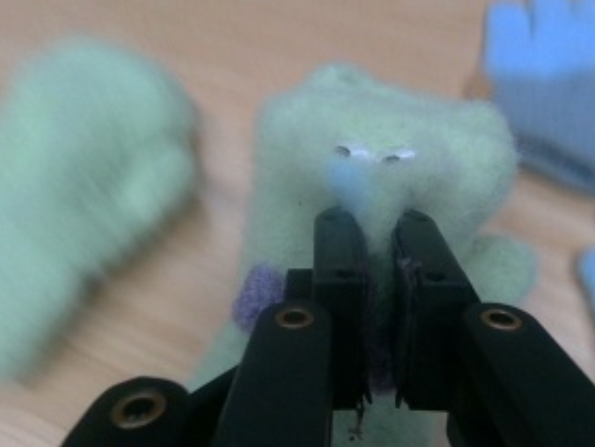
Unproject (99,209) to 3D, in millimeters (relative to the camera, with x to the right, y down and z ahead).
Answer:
(-61, -4, 147)

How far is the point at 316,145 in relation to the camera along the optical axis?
0.109 metres

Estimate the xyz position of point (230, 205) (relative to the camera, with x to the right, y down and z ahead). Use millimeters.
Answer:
(-24, -7, 171)

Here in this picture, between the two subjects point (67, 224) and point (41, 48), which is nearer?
point (67, 224)

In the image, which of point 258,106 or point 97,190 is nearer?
point 97,190

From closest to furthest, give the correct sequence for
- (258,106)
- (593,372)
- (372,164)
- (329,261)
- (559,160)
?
1. (329,261)
2. (372,164)
3. (593,372)
4. (559,160)
5. (258,106)

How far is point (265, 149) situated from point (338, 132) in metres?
0.019

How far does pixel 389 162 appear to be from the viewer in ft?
0.327

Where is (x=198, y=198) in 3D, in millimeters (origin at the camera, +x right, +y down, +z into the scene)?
(-35, -9, 172)

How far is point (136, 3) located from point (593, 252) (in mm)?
223

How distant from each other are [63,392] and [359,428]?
9.7 cm

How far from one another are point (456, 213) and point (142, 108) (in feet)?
0.349

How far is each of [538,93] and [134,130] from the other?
155 mm

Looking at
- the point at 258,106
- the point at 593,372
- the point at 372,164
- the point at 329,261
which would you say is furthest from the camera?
the point at 258,106

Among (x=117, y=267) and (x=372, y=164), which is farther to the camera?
(x=117, y=267)

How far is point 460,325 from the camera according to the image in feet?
0.229

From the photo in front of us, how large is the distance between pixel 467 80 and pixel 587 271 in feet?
0.321

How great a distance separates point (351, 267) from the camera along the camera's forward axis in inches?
3.07

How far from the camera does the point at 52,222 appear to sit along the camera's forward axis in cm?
14.2

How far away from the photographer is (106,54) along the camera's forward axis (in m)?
0.168

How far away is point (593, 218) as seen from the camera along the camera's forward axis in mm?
169

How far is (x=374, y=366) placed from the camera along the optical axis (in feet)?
0.286

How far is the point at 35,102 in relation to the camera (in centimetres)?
16.4
